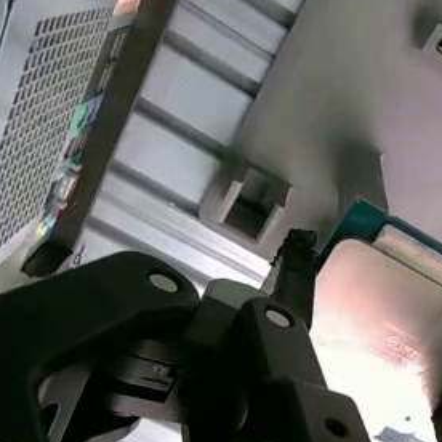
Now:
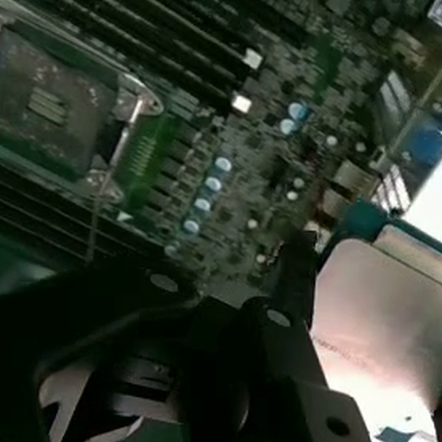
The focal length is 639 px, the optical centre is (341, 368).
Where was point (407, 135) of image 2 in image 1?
out of view
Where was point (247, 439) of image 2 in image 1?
on the gripper
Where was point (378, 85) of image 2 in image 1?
out of view
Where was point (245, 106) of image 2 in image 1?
out of view
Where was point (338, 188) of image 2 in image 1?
hidden
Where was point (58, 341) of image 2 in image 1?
on the gripper
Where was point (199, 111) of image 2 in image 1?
out of view
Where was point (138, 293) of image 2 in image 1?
on the gripper
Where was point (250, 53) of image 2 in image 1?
out of view
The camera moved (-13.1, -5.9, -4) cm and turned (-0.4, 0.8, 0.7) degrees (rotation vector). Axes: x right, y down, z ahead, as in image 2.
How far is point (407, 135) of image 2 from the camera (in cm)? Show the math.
Same point in image 1: out of view, so can't triangulate
Depth ≈ 23.7 cm
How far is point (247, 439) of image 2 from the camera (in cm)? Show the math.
Same point in image 1: it moves with the camera, so can't triangulate
Depth ≈ 9.2 cm
